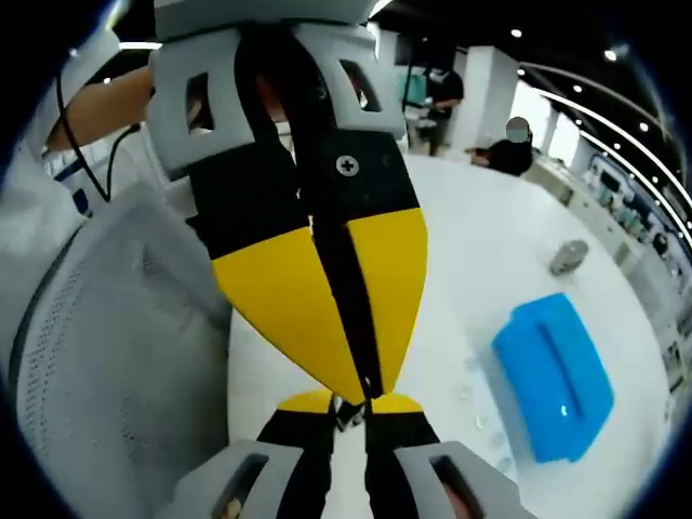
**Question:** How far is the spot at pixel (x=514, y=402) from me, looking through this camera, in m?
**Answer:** 0.157m.

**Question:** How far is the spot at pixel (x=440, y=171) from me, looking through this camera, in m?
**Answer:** 0.557m.

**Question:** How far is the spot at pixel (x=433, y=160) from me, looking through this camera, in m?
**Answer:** 0.628m.

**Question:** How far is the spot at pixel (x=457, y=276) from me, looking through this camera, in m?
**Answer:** 0.271m.

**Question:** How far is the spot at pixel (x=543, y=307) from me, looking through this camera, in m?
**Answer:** 0.188m.

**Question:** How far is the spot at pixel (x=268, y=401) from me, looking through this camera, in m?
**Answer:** 0.157m.

